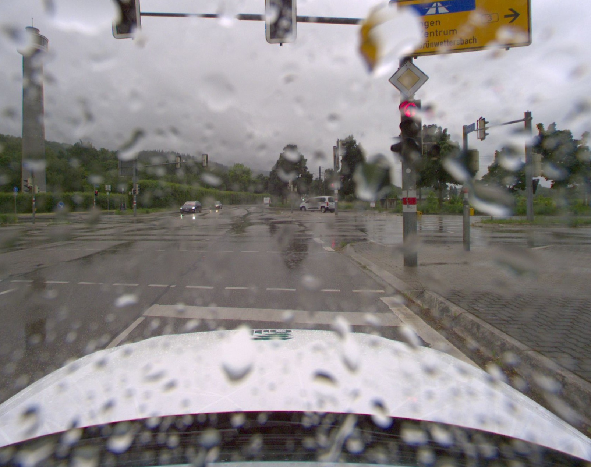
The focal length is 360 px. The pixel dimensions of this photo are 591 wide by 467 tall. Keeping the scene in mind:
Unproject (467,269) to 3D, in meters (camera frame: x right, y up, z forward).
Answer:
(3.35, -0.67, 7.62)

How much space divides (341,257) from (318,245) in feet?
8.36

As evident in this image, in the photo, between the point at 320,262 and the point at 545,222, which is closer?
the point at 320,262

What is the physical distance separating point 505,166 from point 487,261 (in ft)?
171

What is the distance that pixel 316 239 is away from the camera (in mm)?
12920

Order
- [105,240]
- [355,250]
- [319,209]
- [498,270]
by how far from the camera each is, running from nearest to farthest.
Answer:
[498,270] < [355,250] < [105,240] < [319,209]

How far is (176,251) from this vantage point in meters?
9.95

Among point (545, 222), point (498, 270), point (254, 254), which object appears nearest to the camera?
point (498, 270)

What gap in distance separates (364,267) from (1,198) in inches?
1942

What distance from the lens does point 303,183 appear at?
5179cm

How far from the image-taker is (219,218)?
26688mm

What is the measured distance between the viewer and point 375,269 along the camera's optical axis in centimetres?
772

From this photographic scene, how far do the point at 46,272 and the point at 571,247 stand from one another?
13.1 m

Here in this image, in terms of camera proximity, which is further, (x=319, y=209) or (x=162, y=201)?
(x=162, y=201)

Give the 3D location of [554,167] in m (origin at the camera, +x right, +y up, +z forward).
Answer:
(24.74, 6.49, 37.04)

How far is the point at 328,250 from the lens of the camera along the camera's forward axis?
10066 mm

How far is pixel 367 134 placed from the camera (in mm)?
8030

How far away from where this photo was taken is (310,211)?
37700 mm

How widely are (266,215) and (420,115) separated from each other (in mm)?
23812

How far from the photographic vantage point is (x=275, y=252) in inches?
386

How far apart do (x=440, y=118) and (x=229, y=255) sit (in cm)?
588

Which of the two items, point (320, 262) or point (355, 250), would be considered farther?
point (355, 250)

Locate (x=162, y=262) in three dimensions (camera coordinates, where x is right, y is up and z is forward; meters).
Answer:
(-3.19, -0.68, 8.32)
